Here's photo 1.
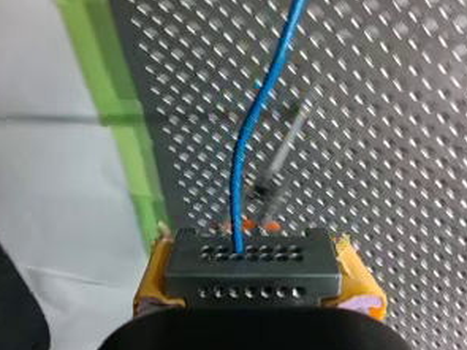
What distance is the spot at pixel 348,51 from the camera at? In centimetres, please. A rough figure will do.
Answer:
36 cm.
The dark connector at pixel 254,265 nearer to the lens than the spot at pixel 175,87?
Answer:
Yep.
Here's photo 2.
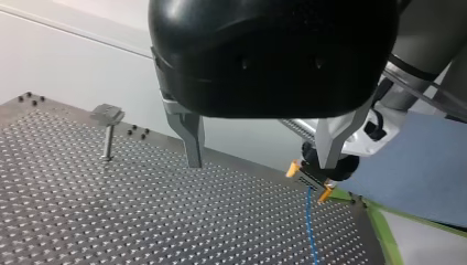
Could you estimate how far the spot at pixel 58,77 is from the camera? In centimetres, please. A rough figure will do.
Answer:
123 cm.
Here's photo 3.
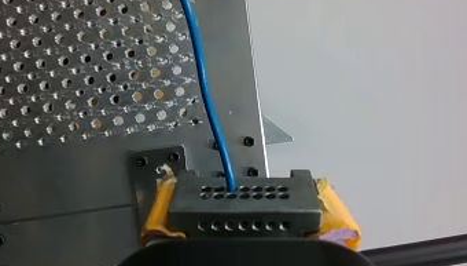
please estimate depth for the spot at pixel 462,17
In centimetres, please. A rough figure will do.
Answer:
43 cm.
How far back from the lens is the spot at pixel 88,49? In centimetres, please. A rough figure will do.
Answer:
38 cm.
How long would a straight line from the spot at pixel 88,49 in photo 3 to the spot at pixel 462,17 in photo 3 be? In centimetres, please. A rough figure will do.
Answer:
37 cm.
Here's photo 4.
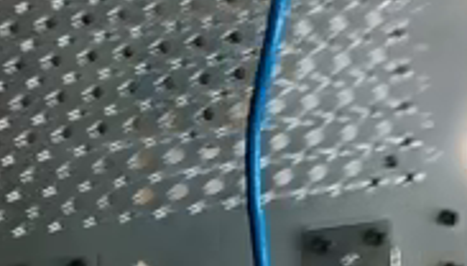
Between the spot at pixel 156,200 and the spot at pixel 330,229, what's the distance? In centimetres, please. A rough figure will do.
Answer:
10 cm.
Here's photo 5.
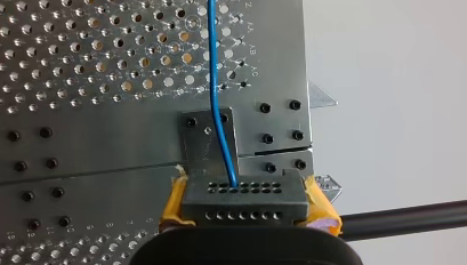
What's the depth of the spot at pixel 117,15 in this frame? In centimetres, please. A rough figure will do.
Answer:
32 cm.
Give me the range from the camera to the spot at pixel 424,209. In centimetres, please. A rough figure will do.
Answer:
39 cm.
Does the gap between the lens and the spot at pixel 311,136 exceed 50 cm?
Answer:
Nope.
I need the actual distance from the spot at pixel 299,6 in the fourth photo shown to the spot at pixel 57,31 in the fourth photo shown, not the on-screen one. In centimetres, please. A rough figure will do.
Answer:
13 cm.
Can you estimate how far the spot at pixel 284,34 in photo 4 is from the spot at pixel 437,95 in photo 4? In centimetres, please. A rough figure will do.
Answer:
9 cm.
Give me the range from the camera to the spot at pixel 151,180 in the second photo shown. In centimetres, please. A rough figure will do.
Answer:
62 cm.
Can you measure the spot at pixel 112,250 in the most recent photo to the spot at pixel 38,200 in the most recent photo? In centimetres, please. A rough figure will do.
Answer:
9 cm.
